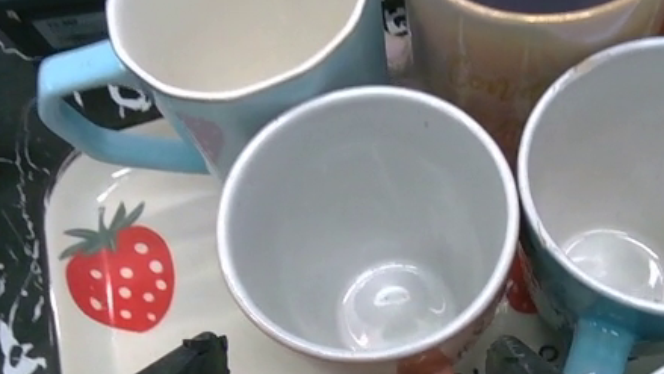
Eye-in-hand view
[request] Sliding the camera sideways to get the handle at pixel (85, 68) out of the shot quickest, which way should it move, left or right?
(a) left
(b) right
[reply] (b)
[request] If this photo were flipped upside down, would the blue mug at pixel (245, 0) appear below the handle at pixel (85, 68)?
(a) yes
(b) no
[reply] (a)
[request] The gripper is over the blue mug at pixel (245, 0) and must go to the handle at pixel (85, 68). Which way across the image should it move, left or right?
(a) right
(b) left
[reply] (b)
